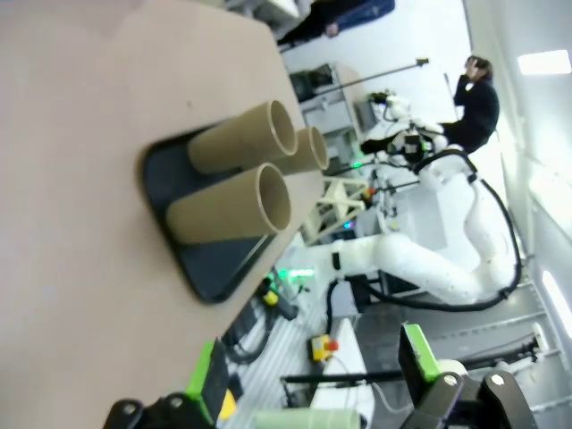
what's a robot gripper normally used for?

Grasping and holding objects

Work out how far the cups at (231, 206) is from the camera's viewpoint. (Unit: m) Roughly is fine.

0.4 metres.

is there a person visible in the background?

Yes, someone in dark clothes is in the background.

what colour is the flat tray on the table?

Black

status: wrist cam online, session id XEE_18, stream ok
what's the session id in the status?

XEE_18

